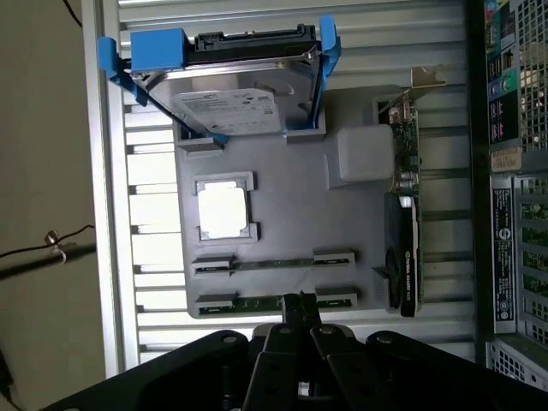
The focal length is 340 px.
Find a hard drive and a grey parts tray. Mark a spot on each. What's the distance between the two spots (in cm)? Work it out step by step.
Hard drive: at (232, 108), depth: about 22.6 cm
Grey parts tray: at (292, 206), depth: about 31.4 cm
Gap across the image: about 7.9 cm
Depth gap = 31.4 - 22.6 = 8.8 cm
Distance = sqrt(gap across the image^2 + depth gap^2) = sqrt(7.9^2 + 8.8^2) = 11.8 cm
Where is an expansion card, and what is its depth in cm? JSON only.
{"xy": [407, 247], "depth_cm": 23.9}
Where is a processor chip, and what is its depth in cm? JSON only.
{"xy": [224, 211], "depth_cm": 30.4}
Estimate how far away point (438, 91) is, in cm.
31.1
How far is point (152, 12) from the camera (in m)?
0.326
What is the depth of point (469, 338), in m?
0.316
